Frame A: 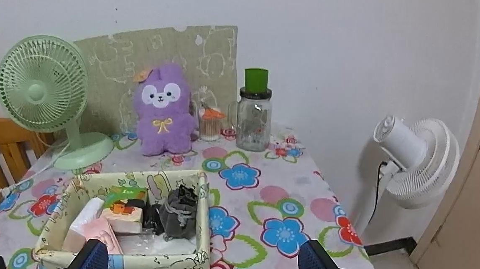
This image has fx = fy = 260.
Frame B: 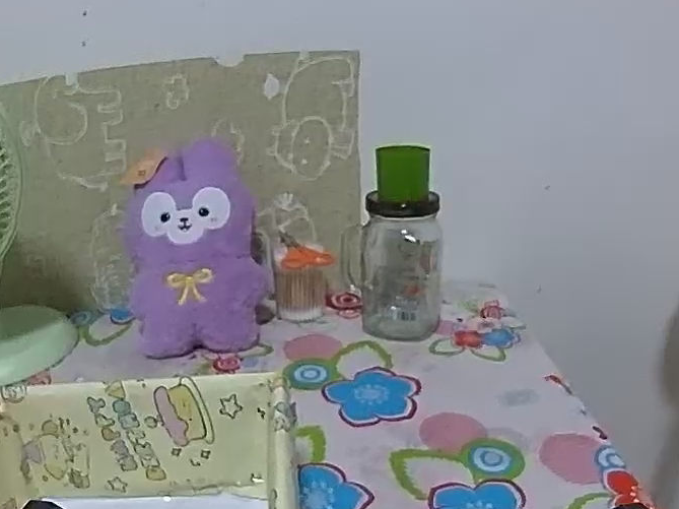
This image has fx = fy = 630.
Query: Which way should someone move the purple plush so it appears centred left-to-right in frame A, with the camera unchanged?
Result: right
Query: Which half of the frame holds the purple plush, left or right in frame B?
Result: left
